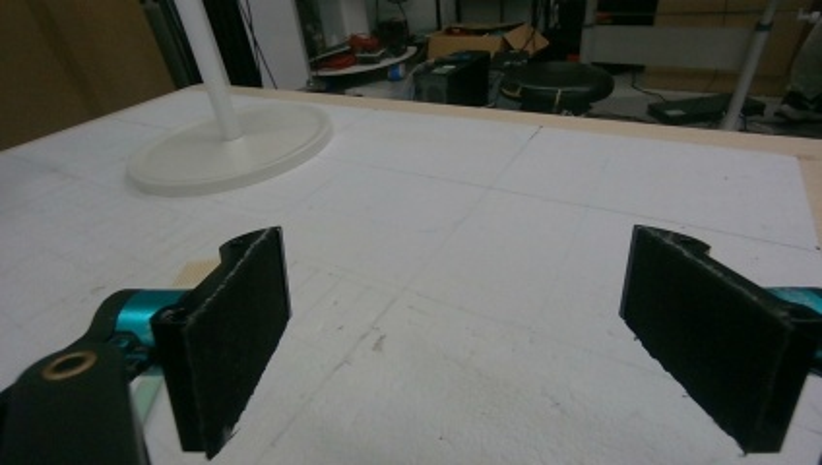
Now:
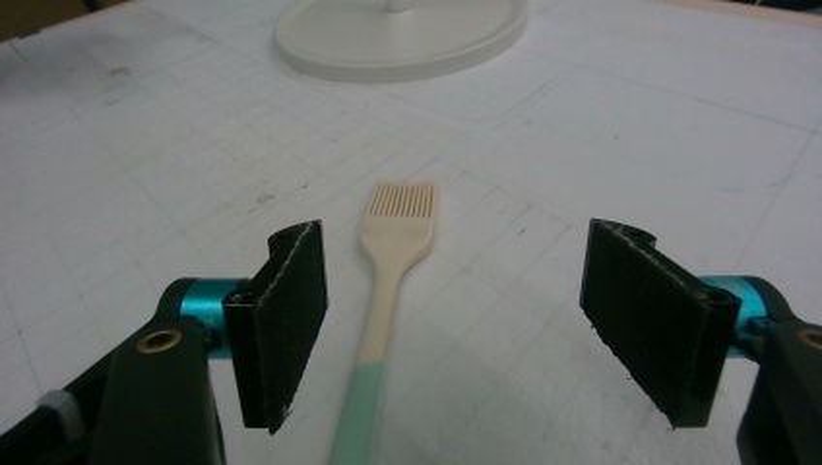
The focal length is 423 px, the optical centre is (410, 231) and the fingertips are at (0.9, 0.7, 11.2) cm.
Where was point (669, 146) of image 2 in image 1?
[399, 209]
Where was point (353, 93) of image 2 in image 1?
[187, 204]
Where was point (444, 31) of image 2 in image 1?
[264, 150]
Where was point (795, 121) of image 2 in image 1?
[480, 182]
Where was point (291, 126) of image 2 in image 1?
[130, 235]
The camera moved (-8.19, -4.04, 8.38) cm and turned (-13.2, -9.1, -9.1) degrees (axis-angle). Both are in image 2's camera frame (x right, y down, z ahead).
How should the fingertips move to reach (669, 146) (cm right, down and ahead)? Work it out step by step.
Same point in image 1: (399, 209)
Lens distortion: small
Without the rotation = (399, 209) rotated by (13.2, 9.1, 9.1) degrees = (479, 112)
Disparity in x = 479 − 669 = -190 px
Pixels from centre = 479 − 410 = 69 px
Depth = (focal length × move right − pixels from centre × move ahead) ÷ disparity = (423 × (-8.19) − 69 × 8.38) ÷ (-190) = (-3464.37 − 578.22) ÷ (-190) = -4042.59 ÷ (-190) = 21.3 cm
Right of the camera ≈ 13.2 cm
Down from the camera ≈ -4.4 cm
Offset = (right, down, depth) − fingertips = (13.2, -4.4, 21.3) − (0.9, 0.7, 11.2) = (12.3, -5.1, 10.1) cm
Between the fingers? no
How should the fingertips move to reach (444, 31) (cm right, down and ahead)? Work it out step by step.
Same point in image 1: (264, 150)
Lens distortion: small
Without the rotation = (264, 150) rotated by (13.2, 9.1, 9.1) degrees = (350, 30)
Disparity in x = 350 − 444 = -94 px
Pixels from centre = 350 − 410 = -60 px
Depth = (focal length × move right − pixels from centre × move ahead) ÷ disparity = (423 × (-8.19) − (-60) × 8.38) ÷ (-94) = (-3464.37 − (-502.8)) ÷ (-94) = -2961.57 ÷ (-94) = 31.5 cm
Right of the camera = (x − centre x) × depth ÷ focal length = (444 − 410) × 31.5 ÷ 423 = 2.5 cm
Down from the camera = (y − centre y) × depth ÷ focal length = (31 − 231) × 31.5 ÷ 423 = -14.9 cm
Offset = (right, down, depth) − fingertips = (2.5, -14.9, 31.5) − (0.9, 0.7, 11.2) = (1.6, -15.6, 20.3) cm
Between the fingers? no
